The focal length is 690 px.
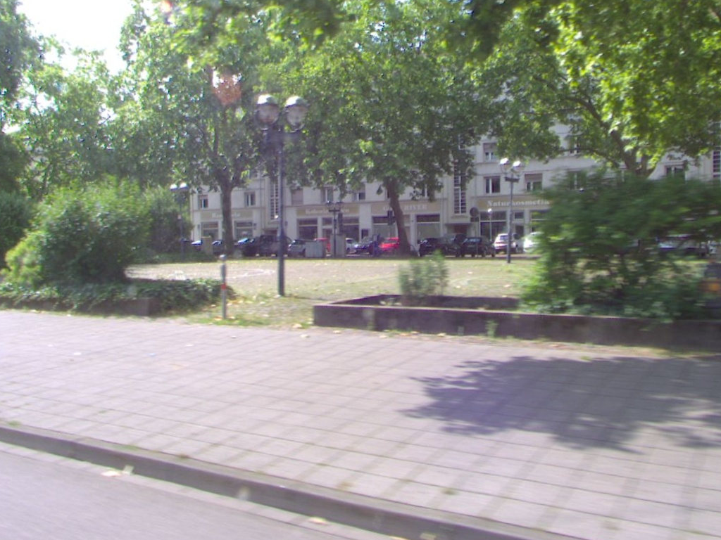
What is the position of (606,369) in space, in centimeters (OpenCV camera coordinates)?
(243, 94, 692)

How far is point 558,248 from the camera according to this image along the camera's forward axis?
28.9ft

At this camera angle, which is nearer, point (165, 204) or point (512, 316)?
point (512, 316)

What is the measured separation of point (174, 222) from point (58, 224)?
23.2 metres

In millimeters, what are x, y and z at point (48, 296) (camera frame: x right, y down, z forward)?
(-5944, 474, 13082)

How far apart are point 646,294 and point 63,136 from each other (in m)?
55.3

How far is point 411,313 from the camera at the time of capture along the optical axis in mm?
9314

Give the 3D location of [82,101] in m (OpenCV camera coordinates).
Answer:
(-21.47, -12.55, 52.68)

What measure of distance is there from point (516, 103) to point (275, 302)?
26856 mm

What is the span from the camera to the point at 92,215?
41.9 feet

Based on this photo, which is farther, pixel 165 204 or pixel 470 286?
pixel 165 204

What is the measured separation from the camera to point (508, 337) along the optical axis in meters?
8.66

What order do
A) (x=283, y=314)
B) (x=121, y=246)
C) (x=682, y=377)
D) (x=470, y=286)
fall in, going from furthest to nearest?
(x=470, y=286) > (x=121, y=246) > (x=283, y=314) > (x=682, y=377)

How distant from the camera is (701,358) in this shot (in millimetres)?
7337

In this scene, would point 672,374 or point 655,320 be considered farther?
point 655,320

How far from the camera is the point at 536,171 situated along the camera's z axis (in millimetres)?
61193

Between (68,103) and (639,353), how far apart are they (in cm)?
5392

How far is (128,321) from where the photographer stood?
11.3m

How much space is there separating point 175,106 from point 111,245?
115 feet

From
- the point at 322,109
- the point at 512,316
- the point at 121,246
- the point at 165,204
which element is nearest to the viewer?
the point at 512,316

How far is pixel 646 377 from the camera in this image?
662cm

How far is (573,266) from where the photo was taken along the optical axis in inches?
365

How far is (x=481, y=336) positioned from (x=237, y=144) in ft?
137
